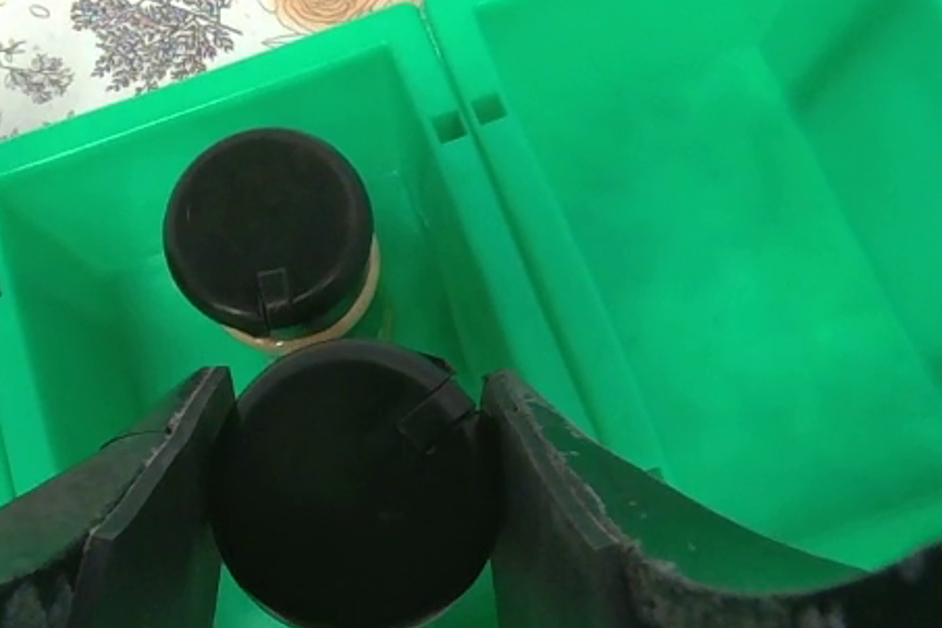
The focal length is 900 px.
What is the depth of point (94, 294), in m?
0.265
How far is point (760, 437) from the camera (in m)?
0.255
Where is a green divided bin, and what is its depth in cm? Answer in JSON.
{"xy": [880, 339], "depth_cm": 25.9}
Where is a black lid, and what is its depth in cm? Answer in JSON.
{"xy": [269, 227], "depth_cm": 17.2}
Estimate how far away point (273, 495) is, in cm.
12.2
